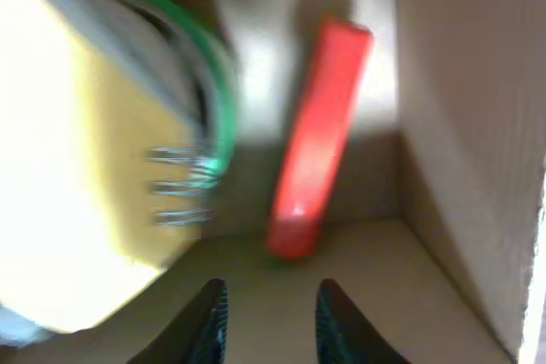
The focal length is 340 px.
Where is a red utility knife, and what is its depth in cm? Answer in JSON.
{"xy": [344, 40], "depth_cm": 13.2}
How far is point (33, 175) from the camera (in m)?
0.086
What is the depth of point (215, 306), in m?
0.080
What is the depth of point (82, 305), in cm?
10.2
